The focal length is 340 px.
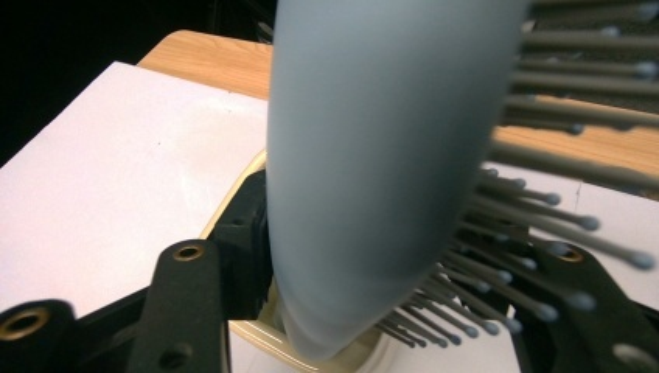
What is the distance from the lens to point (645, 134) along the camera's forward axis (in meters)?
0.260

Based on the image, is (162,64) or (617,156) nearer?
(617,156)

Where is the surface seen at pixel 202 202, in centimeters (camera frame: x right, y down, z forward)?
(-10.6, 1.4, 28.5)

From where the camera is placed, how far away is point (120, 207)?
0.299m

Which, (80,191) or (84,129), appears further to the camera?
(84,129)

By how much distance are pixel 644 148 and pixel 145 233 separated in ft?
1.306

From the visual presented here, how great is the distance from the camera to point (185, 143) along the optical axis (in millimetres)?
326

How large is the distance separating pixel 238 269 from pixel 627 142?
315 mm

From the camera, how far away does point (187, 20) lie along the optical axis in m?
1.251

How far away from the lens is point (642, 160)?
0.249 metres

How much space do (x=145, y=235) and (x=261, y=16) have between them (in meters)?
1.316

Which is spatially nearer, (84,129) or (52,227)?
(52,227)

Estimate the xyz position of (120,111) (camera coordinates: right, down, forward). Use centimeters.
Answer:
(-23.2, -8.4, 37.4)

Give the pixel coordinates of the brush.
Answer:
[381, 156]

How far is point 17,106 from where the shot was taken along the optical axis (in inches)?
32.36

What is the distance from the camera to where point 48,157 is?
1.163 feet

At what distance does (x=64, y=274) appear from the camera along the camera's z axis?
0.895ft

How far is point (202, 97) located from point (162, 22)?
1034 millimetres
